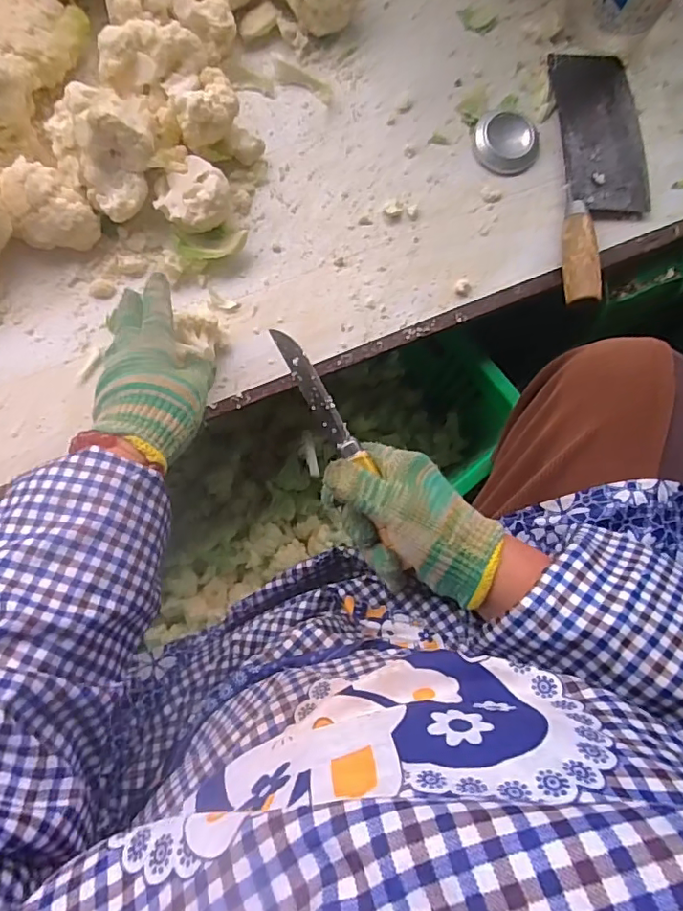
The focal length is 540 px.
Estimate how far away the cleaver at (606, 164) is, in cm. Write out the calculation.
Opposite edges: (581, 54), (598, 301)
True span ≈ 23.6 cm
Span in the image = √((598 - 581)² + (301 - 54)²) = 248 px
Depth = focal length · true span / span in the image = 540 · 23.6 / 248 = 51.4 cm
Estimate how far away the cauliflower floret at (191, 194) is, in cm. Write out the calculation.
Opposite edges: (191, 155), (191, 233)
True span ≈ 7.0 cm
Span in the image = 233 - 155 = 78 px
Depth = focal length · true span / span in the image = 540 · 7.0 / 78 = 48.5 cm
